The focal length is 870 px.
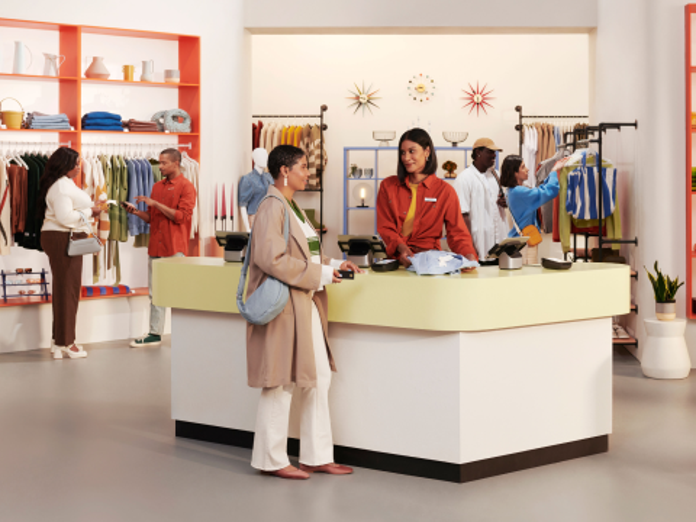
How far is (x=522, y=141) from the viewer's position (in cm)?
1089

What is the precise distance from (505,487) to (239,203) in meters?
5.29

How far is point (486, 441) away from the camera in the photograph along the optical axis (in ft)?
12.4

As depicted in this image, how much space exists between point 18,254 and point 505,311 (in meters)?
5.37

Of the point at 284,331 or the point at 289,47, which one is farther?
the point at 289,47

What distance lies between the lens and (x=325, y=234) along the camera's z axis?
1113 centimetres

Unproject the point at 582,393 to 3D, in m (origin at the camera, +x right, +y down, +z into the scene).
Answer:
(1.10, 0.63, 4.04)

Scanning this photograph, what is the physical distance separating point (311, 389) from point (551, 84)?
27.6ft

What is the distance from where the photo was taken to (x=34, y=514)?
11.5ft

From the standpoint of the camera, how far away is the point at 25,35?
305 inches

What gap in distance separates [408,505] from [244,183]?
5319 millimetres

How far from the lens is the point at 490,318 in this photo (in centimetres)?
365

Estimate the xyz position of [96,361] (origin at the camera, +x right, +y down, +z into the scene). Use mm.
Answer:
(-1952, 784, 6866)

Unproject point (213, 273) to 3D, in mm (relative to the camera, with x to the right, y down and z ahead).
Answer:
(-663, 61, 4345)

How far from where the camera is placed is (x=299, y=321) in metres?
3.70

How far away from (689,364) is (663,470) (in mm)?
2417

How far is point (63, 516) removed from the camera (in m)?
3.45

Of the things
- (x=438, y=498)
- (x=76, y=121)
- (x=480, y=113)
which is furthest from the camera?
(x=480, y=113)

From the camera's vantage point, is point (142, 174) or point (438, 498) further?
point (142, 174)

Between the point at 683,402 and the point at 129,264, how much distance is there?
17.3 feet

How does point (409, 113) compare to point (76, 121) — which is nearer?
point (76, 121)

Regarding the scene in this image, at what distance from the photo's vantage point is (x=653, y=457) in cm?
410

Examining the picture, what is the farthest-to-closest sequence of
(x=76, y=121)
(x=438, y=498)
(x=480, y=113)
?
1. (x=480, y=113)
2. (x=76, y=121)
3. (x=438, y=498)
